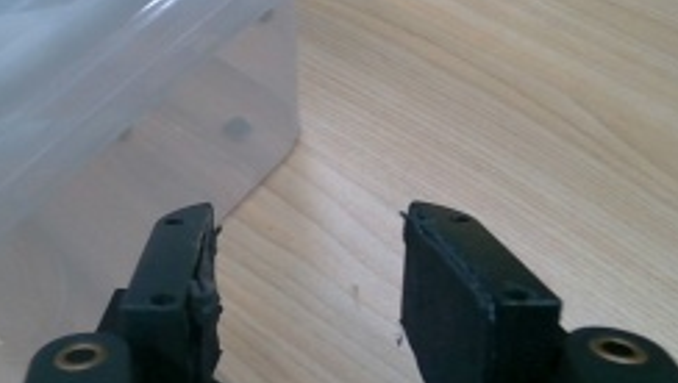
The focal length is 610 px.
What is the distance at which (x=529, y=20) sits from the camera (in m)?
0.31

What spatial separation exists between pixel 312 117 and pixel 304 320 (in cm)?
9.6

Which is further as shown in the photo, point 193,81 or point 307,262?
point 307,262

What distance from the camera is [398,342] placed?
218 mm

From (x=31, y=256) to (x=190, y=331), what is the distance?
113 millimetres

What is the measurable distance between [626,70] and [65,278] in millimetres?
254

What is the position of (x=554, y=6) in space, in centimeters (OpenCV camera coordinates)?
(10.3, -9.0, 31.3)

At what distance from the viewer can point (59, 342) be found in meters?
0.07

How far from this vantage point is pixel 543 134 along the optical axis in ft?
0.89

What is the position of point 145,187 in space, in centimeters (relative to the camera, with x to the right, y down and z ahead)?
(-6.3, -0.1, 19.1)

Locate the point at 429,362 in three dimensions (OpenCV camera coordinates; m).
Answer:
(0.013, 0.026, 0.093)

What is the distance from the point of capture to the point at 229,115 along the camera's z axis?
207 mm

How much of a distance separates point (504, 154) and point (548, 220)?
0.113 feet

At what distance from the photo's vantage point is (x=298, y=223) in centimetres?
24.4

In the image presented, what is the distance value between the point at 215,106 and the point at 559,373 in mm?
149

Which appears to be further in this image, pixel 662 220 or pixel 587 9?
pixel 587 9

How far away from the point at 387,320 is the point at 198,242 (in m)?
0.14

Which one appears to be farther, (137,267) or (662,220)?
(662,220)

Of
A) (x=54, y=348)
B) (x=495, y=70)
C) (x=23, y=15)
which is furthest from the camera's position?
(x=495, y=70)

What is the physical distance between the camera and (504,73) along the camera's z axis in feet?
0.95

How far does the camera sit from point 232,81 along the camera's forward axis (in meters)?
0.20

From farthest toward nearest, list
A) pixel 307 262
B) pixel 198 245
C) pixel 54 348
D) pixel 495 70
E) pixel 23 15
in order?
pixel 495 70
pixel 307 262
pixel 23 15
pixel 198 245
pixel 54 348

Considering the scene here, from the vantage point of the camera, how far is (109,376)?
0.204ft
